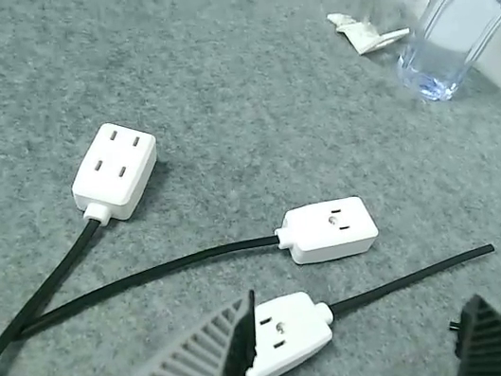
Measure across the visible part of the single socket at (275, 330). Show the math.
Real span ≈ 3.1 cm
Opposite edges: (261, 304), (295, 366)
Span in the image = √((295 - 261)² + (366 - 304)²) = 71 px
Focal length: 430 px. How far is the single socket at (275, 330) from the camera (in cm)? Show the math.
Distance from the camera = focal length · real span / span in the image = 430 · 3.1 / 71 = 18.8 cm
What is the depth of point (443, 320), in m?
0.240
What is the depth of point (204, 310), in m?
0.206
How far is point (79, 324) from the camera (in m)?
0.185
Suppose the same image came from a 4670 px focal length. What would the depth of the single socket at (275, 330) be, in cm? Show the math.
Distance from the camera = focal length · real span / span in the image = 4670 · 3.1 / 71 = 203.9 cm
